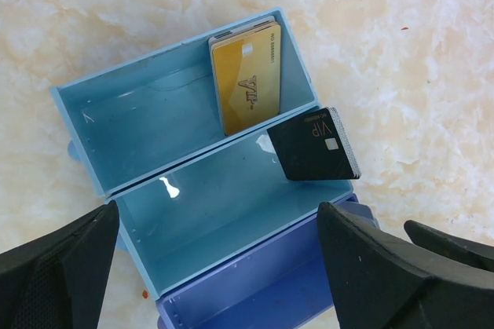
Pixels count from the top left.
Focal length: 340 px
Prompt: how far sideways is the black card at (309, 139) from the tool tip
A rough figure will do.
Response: 0.07 metres to the right

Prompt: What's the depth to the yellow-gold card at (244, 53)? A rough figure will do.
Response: 0.25 metres

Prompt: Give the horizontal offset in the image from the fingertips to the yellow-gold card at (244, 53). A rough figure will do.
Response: 0.02 metres to the right

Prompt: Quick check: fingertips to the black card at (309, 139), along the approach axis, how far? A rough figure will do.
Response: 0.11 metres

